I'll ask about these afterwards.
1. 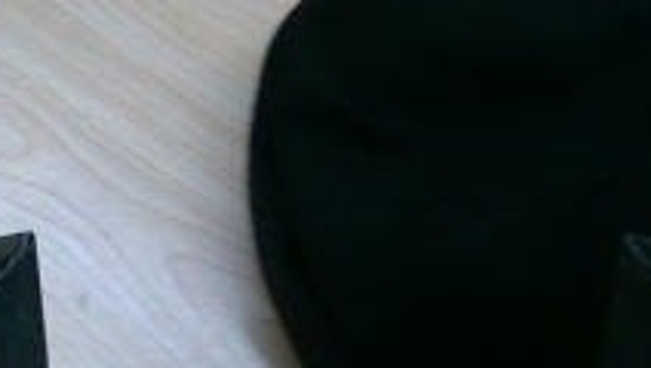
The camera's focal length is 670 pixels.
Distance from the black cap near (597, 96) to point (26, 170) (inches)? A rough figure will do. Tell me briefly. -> Estimated: 6 in.
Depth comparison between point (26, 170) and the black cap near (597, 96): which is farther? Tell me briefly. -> Point (26, 170) is farther.
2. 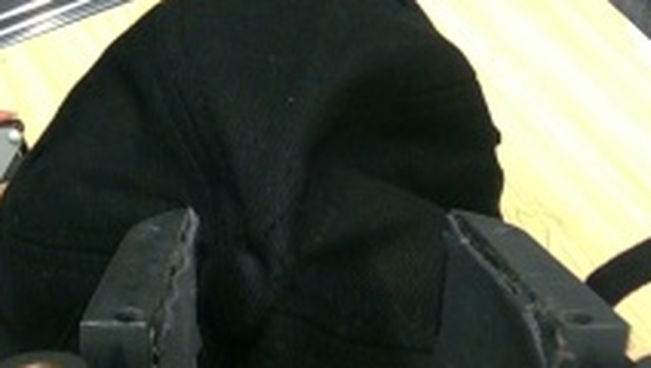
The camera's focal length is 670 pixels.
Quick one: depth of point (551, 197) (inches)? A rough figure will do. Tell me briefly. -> Around 18 in.
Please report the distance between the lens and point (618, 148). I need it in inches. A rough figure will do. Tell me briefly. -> That's 19 in.
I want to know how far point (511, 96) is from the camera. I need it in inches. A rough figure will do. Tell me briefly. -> I'd say 19 in.
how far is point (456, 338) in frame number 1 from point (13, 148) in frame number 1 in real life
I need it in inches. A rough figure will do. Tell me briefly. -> 5 in or so.
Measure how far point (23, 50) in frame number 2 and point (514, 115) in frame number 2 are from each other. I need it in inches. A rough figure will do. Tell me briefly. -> I get 14 in.
